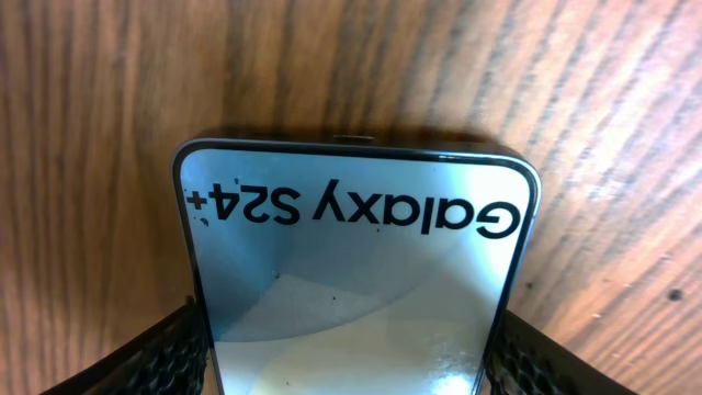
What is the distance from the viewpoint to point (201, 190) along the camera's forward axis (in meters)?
0.072

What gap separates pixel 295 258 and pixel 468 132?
0.047 metres

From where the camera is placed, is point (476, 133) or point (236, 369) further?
point (236, 369)

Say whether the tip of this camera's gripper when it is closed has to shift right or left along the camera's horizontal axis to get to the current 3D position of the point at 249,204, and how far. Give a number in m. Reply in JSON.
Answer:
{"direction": "left", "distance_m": 0.020}

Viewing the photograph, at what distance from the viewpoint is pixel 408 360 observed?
94 millimetres

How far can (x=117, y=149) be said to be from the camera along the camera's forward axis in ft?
0.256

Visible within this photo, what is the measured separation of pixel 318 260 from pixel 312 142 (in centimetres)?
2.7

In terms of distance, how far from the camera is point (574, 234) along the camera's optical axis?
0.089m

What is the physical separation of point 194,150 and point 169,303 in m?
0.054

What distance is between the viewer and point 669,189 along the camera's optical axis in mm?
83

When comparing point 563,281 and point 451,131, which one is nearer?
point 451,131

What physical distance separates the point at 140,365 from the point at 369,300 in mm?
48

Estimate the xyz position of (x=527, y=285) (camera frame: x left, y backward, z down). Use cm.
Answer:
(-4.8, -9.8, 2.4)

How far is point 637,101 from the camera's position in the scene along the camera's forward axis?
73mm

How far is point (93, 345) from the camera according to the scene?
0.109 meters

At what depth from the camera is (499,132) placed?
7.6cm

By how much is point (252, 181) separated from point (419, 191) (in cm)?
3.3

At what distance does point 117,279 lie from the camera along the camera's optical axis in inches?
3.78

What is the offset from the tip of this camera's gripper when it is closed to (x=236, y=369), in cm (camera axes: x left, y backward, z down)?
(3.1, -0.3, 1.3)

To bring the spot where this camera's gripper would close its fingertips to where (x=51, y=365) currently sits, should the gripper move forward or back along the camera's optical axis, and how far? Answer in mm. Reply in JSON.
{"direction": "forward", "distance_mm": 18}

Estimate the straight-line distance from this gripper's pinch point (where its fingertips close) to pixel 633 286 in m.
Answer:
0.080

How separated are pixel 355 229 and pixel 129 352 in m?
0.048

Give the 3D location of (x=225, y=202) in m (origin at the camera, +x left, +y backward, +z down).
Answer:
(0.026, -0.073, 0.001)

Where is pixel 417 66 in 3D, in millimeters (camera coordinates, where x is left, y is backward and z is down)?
(-13, -70, -26)

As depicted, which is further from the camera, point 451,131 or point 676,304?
point 676,304
